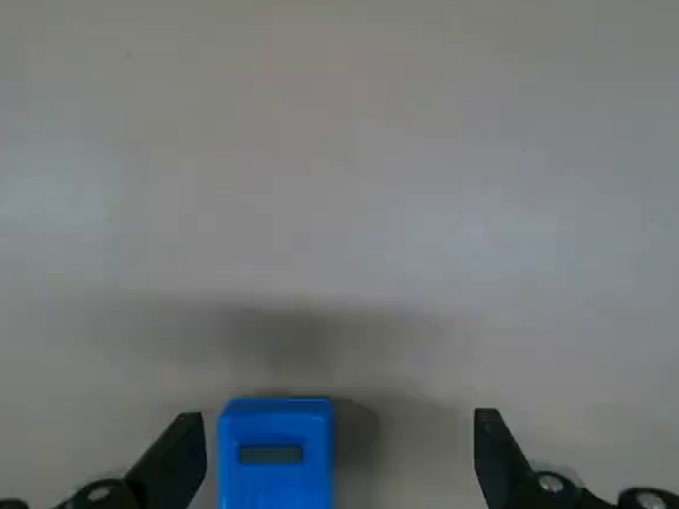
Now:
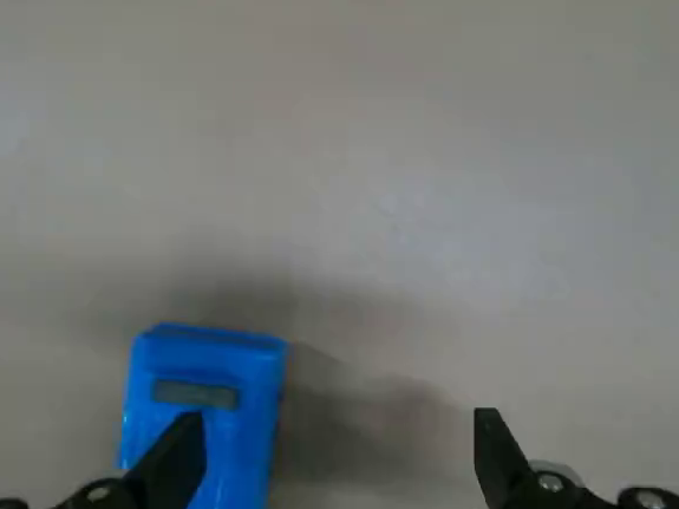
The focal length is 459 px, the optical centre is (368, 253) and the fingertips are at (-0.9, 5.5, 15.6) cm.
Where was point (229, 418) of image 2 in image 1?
[297, 468]
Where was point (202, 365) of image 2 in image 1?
[271, 430]
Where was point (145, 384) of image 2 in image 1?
[231, 452]
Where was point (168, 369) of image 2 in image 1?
[246, 436]
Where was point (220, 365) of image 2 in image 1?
[284, 428]
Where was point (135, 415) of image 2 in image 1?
[227, 480]
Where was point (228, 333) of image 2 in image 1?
[285, 399]
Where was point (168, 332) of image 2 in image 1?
[242, 407]
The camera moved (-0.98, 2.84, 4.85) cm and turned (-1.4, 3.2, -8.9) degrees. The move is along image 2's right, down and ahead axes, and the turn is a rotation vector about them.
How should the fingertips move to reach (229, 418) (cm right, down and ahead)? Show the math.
Same point in image 1: (297, 468)
Lens distortion: small
With the camera's turn undone = (297, 468) rotated by (1.4, -3.2, 8.9) degrees = (240, 442)
Shift in y = 442 - 418 = 24 px
Pixels from centre = 442 - 253 = 189 px
Depth = (focal length * move down - pixels from centre * move ahead) / shift = (459 * 2.84 - 189 * 4.85) / 24 = (1303.56 - 916.65) / 24 = 386.91 / 24 = 16.1 cm
Right of the camera = (x - centre x) * depth / focal length = (229 - 368) * 16.1 / 459 = -4.9 cm
Down from the camera = (y - centre y) * depth / focal length = (418 - 253) * 16.1 / 459 = 5.8 cm
Offset = (right, down, depth) - fingertips = (-4.9, 5.8, 16.1) - (-0.9, 5.5, 15.6) = (-4.0, 0.3, 0.5) cm
Between the fingers? maybe
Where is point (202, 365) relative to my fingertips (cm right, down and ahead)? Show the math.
Same point in image 1: (271, 430)
Lens distortion: small
With the camera's turn undone = (271, 430) rotated by (1.4, -3.2, 8.9) degrees = (219, 401)
Shift in y = 401 - 365 = 36 px
Pixels from centre = 401 - 253 = 148 px
Depth = (focal length * move down - pixels from centre * move ahead) / shift = (459 * 2.84 - 148 * 4.85) / 36 = (1303.56 - 717.8) / 36 = 585.76 / 36 = 16.3 cm
Right of the camera = (x - centre x) * depth / focal length = (202 - 368) * 16.3 / 459 = -5.9 cm
Down from the camera = (y - centre y) * depth / focal length = (365 - 253) * 16.3 / 459 = 4.0 cm
Offset = (right, down, depth) - fingertips = (-5.9, 4.0, 16.3) - (-0.9, 5.5, 15.6) = (-5.0, -1.5, 0.7) cm
Between the fingers? no
